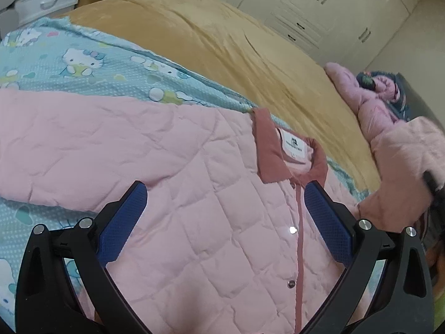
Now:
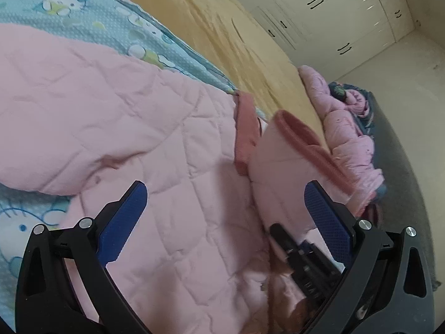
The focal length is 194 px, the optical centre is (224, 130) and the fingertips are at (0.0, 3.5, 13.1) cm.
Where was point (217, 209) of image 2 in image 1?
[241, 216]
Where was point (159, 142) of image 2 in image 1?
[183, 166]
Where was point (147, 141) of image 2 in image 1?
[172, 167]
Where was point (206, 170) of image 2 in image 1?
[229, 183]
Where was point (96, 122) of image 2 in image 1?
[129, 158]
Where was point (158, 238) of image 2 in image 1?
[186, 241]
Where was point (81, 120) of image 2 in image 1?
[117, 158]
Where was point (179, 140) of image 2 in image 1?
[200, 162]
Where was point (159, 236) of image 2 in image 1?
[187, 239]
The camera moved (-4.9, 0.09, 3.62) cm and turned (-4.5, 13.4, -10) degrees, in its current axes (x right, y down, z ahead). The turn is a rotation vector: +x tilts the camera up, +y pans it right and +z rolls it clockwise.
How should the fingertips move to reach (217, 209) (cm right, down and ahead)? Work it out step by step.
Same point in image 1: (241, 216)
Lens distortion: small
Corrected for the turn = (241, 216) rotated by (4.5, -13.4, 10) degrees = (182, 197)
Shift in x = 182 − 217 = -35 px
Pixels from centre = 182 − 224 = -42 px
Depth = (focal length × move right − pixels from centre × move ahead) ÷ shift = (194 × (-4.9) − (-42) × 3.62) ÷ (-35) = (-950.6 − (-152.04)) ÷ (-35) = -798.56 ÷ (-35) = 22.8 cm
Right of the camera ≈ -0.8 cm
Down from the camera ≈ 9.9 cm
From the fingertips = (right, down, depth) − fingertips = (-0.8, 9.9, 22.8) − (0.0, 3.5, 13.1) = (-0.8, 6.4, 9.7) cm
Between the fingers? no
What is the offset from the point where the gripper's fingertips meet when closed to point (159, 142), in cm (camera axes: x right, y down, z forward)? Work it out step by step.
Same point in image 1: (183, 166)
Lens distortion: small
Corrected for the turn = (183, 166) rotated by (4.5, -13.4, 10) degrees = (128, 140)
Shift in x = 128 − 159 = -31 px
Pixels from centre = 128 − 224 = -96 px
Depth = (focal length × move right − pixels from centre × move ahead) ÷ shift = (194 × (-4.9) − (-96) × 3.62) ÷ (-31) = (-950.6 − (-347.52)) ÷ (-31) = -603.08 ÷ (-31) = 19.5 cm
Right of the camera ≈ -6.8 cm
Down from the camera ≈ 1.3 cm
From the fingertips = (right, down, depth) − fingertips = (-6.8, 1.3, 19.5) − (0.0, 3.5, 13.1) = (-6.8, -2.2, 6.4) cm
Between the fingers? no
